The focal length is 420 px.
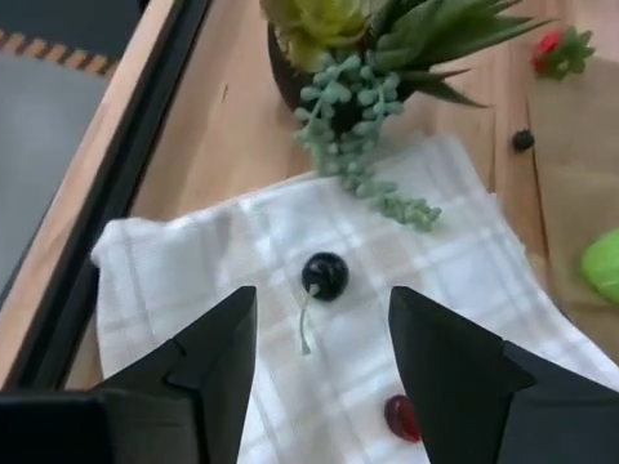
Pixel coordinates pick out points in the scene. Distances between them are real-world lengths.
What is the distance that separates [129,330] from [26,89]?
54.35 inches

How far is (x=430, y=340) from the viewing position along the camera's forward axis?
83 millimetres

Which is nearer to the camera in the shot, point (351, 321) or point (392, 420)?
point (392, 420)

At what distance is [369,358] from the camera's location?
0.216m

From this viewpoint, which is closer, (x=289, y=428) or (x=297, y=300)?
(x=289, y=428)

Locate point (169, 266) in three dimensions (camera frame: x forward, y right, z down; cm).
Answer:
(20.5, -7.0, 1.7)

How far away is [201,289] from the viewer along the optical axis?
0.210 meters

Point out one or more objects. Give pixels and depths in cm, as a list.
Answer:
- dark cherry (325, 273): 21.1 cm
- red cherry (400, 415): 19.9 cm

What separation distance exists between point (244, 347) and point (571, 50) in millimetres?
367

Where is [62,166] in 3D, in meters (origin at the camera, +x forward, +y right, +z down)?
(1.147, -0.699, -0.184)

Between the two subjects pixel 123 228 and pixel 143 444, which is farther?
pixel 123 228

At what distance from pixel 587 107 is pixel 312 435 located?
0.334 meters

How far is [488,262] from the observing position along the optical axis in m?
0.249

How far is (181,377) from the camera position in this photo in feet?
0.197

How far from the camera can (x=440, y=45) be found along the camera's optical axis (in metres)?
0.221

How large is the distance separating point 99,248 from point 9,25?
1.568m

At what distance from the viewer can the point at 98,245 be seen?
0.652 feet

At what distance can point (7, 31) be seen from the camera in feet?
4.254
